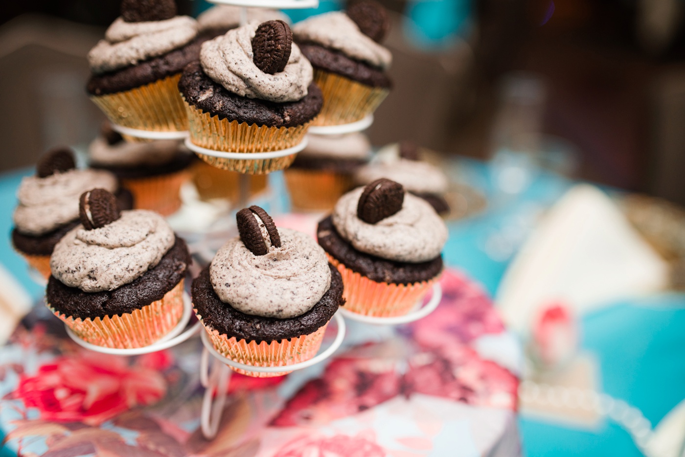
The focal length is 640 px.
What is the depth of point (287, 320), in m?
0.302
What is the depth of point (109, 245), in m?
0.307
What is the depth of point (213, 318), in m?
0.304
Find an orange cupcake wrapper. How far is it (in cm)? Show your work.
Location: (131, 323)
Endpoints: (76, 334), (181, 312)
Apparent span = sqrt((181 - 76)**2 + (334 - 312)**2) = 107 px
Physical span ~ 5.5 cm
Depth = focal length * physical span / apparent span = 640 * 5.5 / 107 = 32.9 cm
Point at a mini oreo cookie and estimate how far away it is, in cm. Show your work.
Location: (272, 46)
Endpoints: (268, 73), (276, 20)
Apparent span = sqrt((276 - 268)**2 + (73 - 20)**2) = 54 px
Physical span ~ 2.5 cm
Depth = focal length * physical span / apparent span = 640 * 2.5 / 54 = 29.6 cm
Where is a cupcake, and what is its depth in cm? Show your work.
Location: (267, 295)
Endpoints: (264, 376), (270, 217)
Apparent span = sqrt((270 - 264)**2 + (376 - 217)**2) = 159 px
Physical span ~ 7.5 cm
Depth = focal length * physical span / apparent span = 640 * 7.5 / 159 = 30.2 cm
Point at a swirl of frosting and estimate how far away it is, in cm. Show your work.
Location: (272, 276)
Endpoints: (211, 280), (330, 272)
Apparent span = sqrt((330 - 211)**2 + (280 - 272)**2) = 119 px
Physical span ~ 5.6 cm
Depth = focal length * physical span / apparent span = 640 * 5.6 / 119 = 30.1 cm
